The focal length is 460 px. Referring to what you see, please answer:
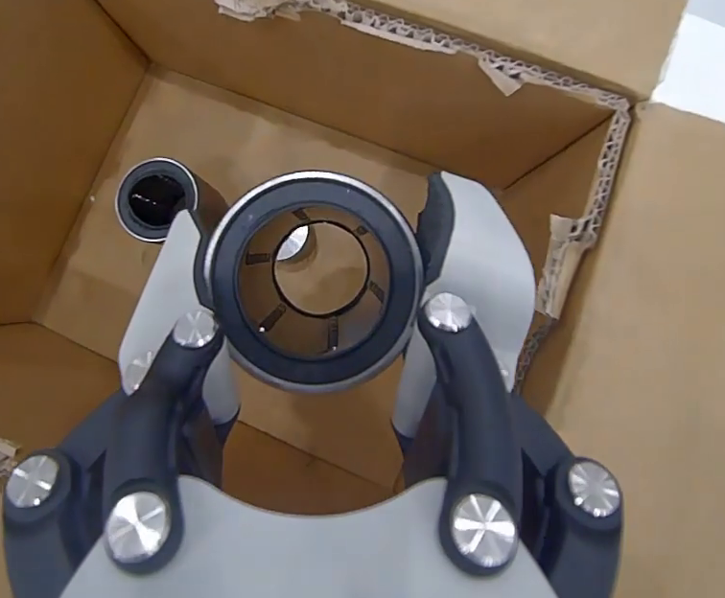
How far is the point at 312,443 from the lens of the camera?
1.074 ft

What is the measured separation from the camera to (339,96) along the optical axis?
258 mm

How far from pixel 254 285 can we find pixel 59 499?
54 millimetres

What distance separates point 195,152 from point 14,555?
303mm

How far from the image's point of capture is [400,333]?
0.325 ft

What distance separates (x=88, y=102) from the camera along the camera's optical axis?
27.6 centimetres

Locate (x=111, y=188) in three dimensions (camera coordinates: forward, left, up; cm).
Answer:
(32.2, 18.9, 8.0)

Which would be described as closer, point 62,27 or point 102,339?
point 62,27

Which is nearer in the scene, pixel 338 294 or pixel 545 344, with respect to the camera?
pixel 545 344

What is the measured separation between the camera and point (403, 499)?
69 mm

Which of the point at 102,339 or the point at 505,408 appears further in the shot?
the point at 102,339

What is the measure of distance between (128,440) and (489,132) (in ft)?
0.726

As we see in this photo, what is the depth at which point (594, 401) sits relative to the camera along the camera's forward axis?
17.2 centimetres

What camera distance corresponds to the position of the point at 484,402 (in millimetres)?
76

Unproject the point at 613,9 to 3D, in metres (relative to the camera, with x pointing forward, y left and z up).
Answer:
(0.160, -0.098, 0.110)

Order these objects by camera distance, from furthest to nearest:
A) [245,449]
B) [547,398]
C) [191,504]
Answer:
[245,449]
[547,398]
[191,504]

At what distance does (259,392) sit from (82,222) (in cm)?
18.1

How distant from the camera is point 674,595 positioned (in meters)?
0.171

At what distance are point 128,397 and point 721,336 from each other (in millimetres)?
191

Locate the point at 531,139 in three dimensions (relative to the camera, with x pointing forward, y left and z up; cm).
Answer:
(22.5, -8.6, 8.0)

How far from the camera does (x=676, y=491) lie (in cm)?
17.0

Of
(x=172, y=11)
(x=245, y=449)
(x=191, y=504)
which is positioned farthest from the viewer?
(x=245, y=449)

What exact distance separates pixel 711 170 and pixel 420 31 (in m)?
0.124
